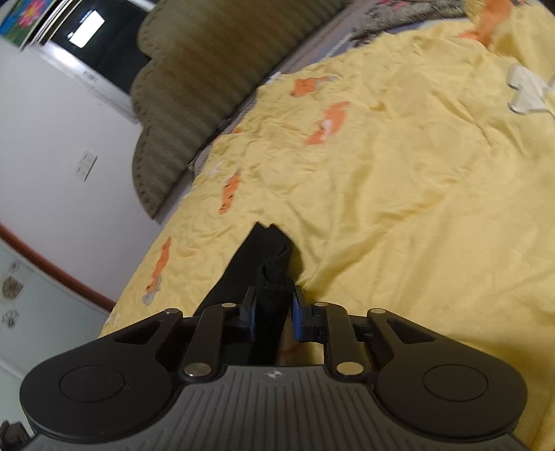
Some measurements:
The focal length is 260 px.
What is the direct line distance between the surface at [333, 189] and the surface at [120, 274]? Round it.
Answer: 165 cm
Looking at this photo, what's the depth of the surface at [333, 189]? Round it.
Answer: 18 cm
how far away is the surface at [108, 262] from the surface at [96, 163]
Round it.
Answer: 62 cm
How far do you reckon the surface at [179, 133] is from the surface at [327, 165]? Round it.
Answer: 118 cm
Depth to the surface at [96, 163], please. Round it.
Answer: 114 cm
Could you estimate how far the surface at [120, 274] is from the camera? Round it.
Answer: 144 cm
Looking at this photo, what's the depth of the surface at [108, 262]? Round it.
Answer: 138 cm
